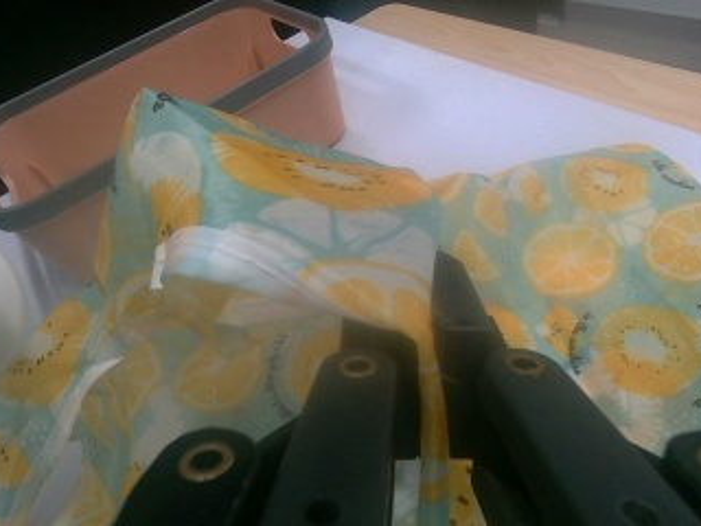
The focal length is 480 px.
Query: Give me the direct distance from the surface at 277,123 to the surface at 228,172. Reply in plain English.
Result: The estimated distance from the surface at 228,172 to the surface at 277,123 is 26.7 cm.
Query: Give me the direct distance from the surface at 634,132 to the surface at 467,31. Reply in plain English.
Result: The estimated distance from the surface at 467,31 to the surface at 634,132 is 25.0 cm.
Query: Give me the direct distance from the surface at 351,145 to the surface at 347,270. Reply in plain English.
Result: The estimated distance from the surface at 347,270 to the surface at 351,145 is 32.3 cm.
Query: What's the depth to the surface at 634,132? Reply in plain English.
Result: The surface at 634,132 is at a depth of 32.6 cm.
Query: For this image, determine the depth of the surface at 320,237. Reply in plain English.
Result: In this image, the depth of the surface at 320,237 is roughly 9.3 cm.
Query: When you look at this photo, can you tell me which of the two, the surface at 347,270 or the surface at 467,31, is positioned farther away from the camera that took it? Reply in plain English.
Result: Out of the surface at 347,270 and the surface at 467,31, the one further from the camera is the surface at 467,31.
Query: What's the z-distance of the surface at 277,123 from the camera? Reply in plain English.
Result: The depth of the surface at 277,123 is 35.6 cm.
